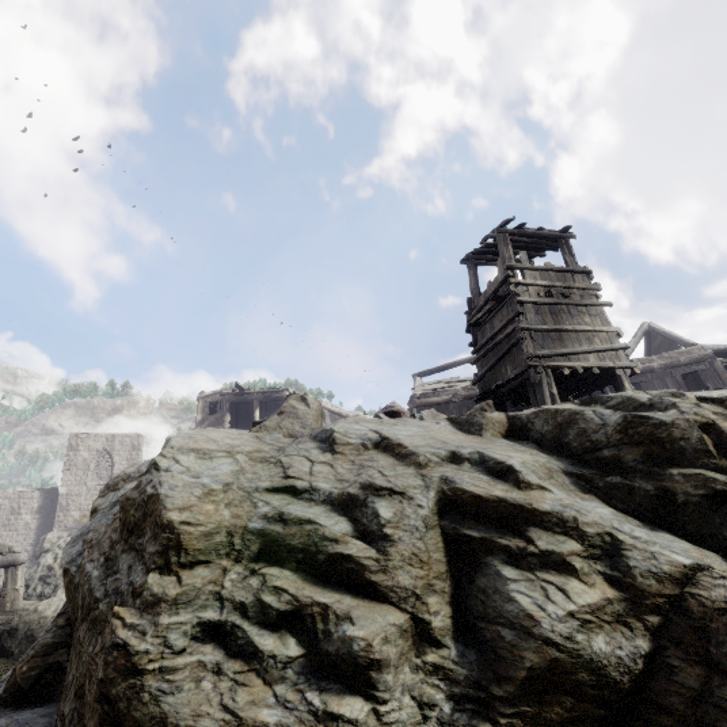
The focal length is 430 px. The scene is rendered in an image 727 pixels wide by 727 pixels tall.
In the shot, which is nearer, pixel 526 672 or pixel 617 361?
pixel 526 672

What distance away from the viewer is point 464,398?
2431cm

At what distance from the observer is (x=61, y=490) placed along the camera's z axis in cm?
3541

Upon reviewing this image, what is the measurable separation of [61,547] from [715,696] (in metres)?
29.3

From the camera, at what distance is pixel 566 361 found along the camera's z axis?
14.3 m

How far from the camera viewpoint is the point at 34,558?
24.2m

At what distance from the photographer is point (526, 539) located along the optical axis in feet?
14.3

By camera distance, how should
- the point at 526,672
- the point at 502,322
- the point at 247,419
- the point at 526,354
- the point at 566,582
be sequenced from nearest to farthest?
the point at 526,672, the point at 566,582, the point at 526,354, the point at 502,322, the point at 247,419

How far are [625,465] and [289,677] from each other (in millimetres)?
4365

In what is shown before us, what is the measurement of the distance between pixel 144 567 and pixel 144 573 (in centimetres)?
5

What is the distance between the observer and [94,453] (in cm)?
3729

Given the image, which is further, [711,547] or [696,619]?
[711,547]

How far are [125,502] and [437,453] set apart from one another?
11.8 ft

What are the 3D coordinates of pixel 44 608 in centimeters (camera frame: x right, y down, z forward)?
(-1483, 1136, 1951)

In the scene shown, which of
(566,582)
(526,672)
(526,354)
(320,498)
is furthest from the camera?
(526,354)

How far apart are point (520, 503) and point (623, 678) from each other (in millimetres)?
1579

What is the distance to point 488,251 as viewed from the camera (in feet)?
58.7

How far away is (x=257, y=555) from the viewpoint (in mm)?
4353

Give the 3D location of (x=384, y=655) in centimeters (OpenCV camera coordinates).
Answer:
(16, 236, 359)

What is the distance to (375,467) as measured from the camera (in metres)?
4.97

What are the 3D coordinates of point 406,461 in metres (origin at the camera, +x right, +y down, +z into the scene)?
(0.48, 1.13, 5.08)

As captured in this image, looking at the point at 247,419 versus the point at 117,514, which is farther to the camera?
the point at 247,419

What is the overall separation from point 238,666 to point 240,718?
40cm
